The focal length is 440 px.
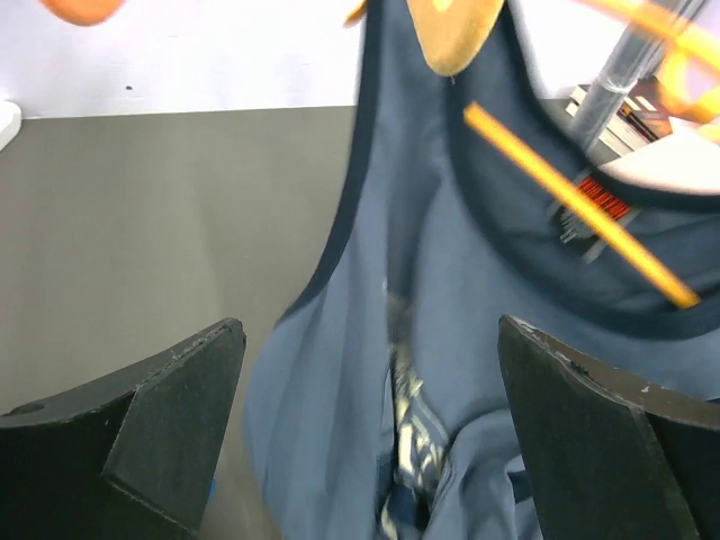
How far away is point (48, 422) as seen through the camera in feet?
0.202

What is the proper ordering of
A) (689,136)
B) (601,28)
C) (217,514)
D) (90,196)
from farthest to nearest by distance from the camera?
(601,28) → (689,136) → (90,196) → (217,514)

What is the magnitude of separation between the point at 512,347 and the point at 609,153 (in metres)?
0.724

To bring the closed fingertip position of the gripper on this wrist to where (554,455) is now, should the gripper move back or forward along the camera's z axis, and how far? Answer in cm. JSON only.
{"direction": "back", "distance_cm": 4.6}

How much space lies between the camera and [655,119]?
2.319 feet

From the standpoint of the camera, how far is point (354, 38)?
1.936 ft

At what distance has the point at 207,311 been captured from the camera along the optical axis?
1.376 ft

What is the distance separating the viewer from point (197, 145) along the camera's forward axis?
0.555 m

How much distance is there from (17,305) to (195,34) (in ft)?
1.171

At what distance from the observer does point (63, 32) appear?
1.553 ft

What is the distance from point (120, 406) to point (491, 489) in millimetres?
260

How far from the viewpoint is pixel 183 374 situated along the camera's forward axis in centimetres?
10.3

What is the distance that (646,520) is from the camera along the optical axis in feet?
0.232

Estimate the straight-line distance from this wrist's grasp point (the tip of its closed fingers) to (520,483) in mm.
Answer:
204

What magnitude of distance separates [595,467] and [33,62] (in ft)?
2.097

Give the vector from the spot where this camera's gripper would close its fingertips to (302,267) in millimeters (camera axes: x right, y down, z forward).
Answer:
(-69, -23, 321)

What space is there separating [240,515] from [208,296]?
199 mm

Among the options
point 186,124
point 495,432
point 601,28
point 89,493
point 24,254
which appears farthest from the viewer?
point 601,28

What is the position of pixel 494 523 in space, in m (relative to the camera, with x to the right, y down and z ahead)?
(0.079, 0.154, 0.266)

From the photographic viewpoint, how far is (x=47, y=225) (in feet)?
1.454

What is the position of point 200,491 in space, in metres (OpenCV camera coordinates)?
(-0.043, 0.057, 0.112)

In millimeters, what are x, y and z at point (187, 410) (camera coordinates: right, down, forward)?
(-43, 33, 104)

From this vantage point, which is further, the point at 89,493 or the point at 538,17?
the point at 538,17

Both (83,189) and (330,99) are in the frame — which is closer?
(83,189)

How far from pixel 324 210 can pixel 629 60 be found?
0.338 meters

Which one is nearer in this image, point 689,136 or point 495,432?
point 495,432

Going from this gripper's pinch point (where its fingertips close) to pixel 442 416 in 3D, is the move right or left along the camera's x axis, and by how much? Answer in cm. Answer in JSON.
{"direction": "right", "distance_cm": 5.1}
